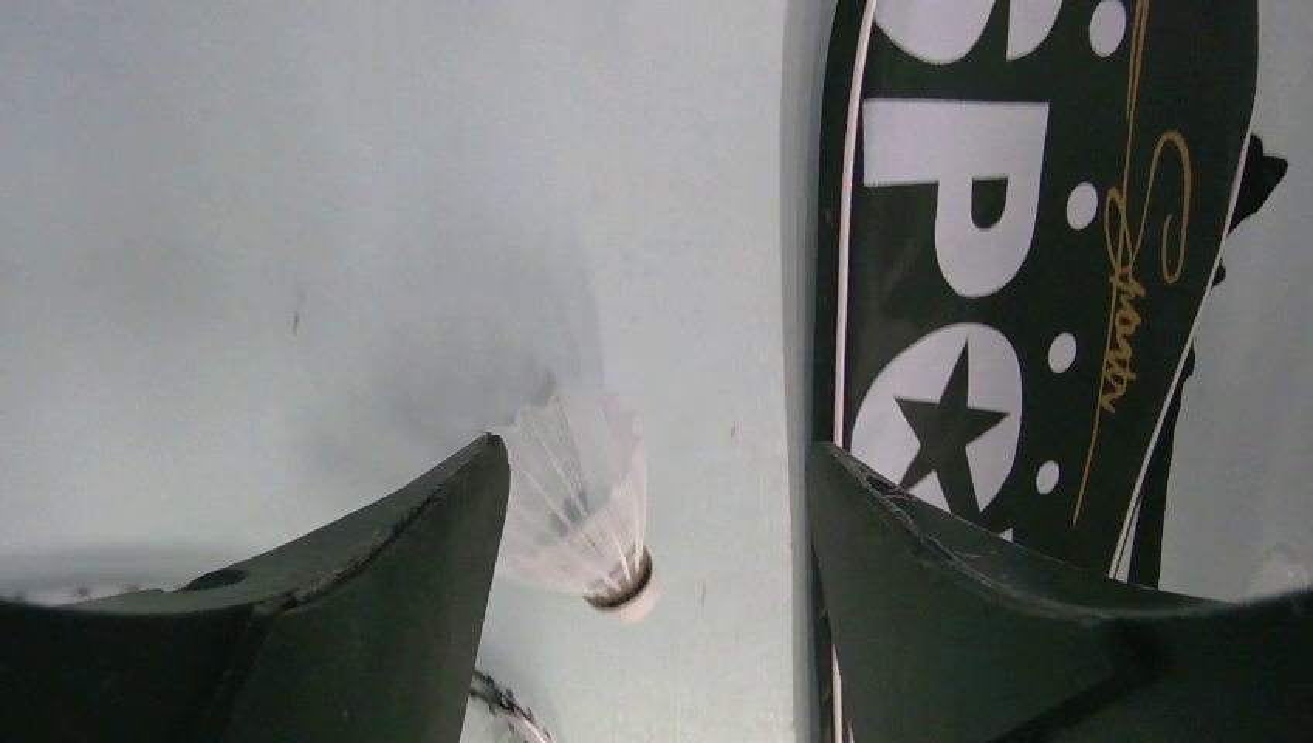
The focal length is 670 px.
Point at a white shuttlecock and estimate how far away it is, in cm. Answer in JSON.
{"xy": [576, 510], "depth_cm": 22.7}
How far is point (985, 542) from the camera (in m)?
0.09
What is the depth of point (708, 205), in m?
0.23
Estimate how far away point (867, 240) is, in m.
0.24
